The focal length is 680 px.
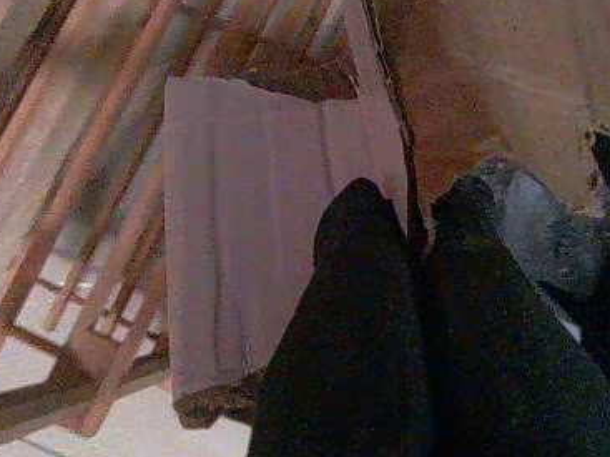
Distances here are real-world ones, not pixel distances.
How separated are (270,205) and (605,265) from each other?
424 millimetres

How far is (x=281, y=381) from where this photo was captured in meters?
0.064

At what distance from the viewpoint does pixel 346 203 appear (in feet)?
0.285

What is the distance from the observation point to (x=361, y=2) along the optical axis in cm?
10.9

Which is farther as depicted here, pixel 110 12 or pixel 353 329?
pixel 110 12

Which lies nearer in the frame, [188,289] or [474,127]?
[474,127]

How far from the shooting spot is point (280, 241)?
0.422 feet

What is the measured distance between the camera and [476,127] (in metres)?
0.098

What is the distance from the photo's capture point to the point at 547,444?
0.057 metres

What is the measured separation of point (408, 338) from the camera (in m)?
0.065

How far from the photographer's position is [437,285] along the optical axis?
0.239 ft

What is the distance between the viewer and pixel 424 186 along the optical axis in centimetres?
9.2

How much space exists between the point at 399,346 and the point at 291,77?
0.112 metres

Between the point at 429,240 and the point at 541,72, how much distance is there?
0.173ft

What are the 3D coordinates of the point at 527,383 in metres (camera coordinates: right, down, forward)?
(0.020, 0.014, 0.060)

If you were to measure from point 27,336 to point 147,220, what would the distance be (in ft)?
0.342

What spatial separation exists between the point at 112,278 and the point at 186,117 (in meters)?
0.267

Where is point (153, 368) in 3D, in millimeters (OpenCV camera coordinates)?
(-110, 101, 515)

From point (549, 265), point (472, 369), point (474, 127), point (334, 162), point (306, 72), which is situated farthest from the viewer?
point (549, 265)

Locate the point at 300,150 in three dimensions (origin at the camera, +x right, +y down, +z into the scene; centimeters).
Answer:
(-0.1, -1.5, 13.0)

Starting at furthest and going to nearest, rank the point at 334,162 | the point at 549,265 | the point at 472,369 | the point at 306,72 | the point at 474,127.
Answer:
the point at 549,265 → the point at 306,72 → the point at 334,162 → the point at 474,127 → the point at 472,369

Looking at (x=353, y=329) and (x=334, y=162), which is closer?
(x=353, y=329)

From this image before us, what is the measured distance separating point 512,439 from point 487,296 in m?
0.015
